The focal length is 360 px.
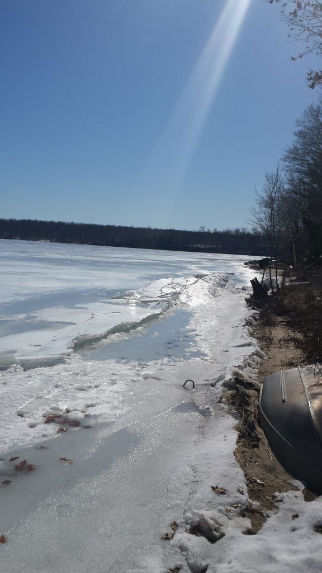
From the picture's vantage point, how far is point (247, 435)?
474 cm

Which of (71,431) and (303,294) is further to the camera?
(303,294)

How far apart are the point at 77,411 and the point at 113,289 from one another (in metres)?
13.3

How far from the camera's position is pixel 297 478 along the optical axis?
3.81 metres

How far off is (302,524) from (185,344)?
6543mm

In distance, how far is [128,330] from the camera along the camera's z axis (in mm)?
10828

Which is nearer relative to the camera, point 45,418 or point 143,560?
point 143,560

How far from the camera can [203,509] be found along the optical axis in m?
3.32

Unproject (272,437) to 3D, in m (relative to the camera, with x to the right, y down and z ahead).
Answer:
(1.41, 1.90, 4.54)

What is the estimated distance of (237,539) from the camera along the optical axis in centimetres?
292

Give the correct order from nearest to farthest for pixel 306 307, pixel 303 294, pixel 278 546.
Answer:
pixel 278 546 → pixel 306 307 → pixel 303 294

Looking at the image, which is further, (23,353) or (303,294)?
(303,294)

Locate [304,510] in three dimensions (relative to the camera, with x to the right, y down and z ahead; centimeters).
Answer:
(127, 198, 319)

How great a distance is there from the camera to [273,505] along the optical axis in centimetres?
339

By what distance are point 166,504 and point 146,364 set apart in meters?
4.29

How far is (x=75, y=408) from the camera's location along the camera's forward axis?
543cm

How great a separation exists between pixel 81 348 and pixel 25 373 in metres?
2.03

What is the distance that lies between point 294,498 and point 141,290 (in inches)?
599

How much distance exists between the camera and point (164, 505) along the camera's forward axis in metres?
3.45

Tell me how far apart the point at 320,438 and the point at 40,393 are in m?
4.16

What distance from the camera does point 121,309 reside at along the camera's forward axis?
44.0 ft

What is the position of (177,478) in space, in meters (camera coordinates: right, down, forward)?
(0.18, 2.05, 3.85)

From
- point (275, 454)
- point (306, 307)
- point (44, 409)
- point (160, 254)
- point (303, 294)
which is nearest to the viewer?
point (275, 454)
